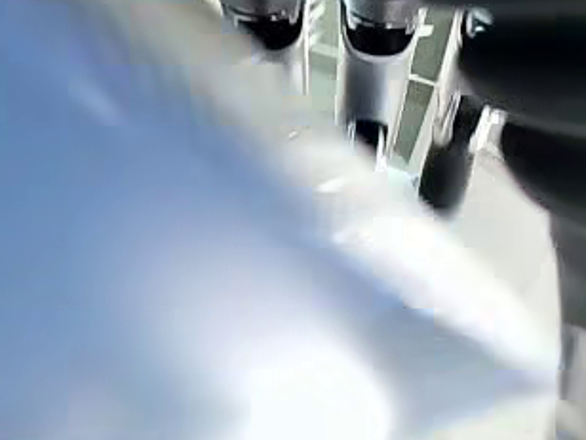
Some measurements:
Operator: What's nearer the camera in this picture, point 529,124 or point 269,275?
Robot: point 529,124
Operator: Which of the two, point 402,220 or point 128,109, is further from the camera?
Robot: point 402,220
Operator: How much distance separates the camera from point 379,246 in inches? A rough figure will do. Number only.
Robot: 4
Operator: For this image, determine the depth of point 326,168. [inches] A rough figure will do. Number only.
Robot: 3
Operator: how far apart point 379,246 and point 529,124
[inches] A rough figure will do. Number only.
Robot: 2
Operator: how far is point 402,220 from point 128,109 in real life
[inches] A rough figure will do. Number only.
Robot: 2
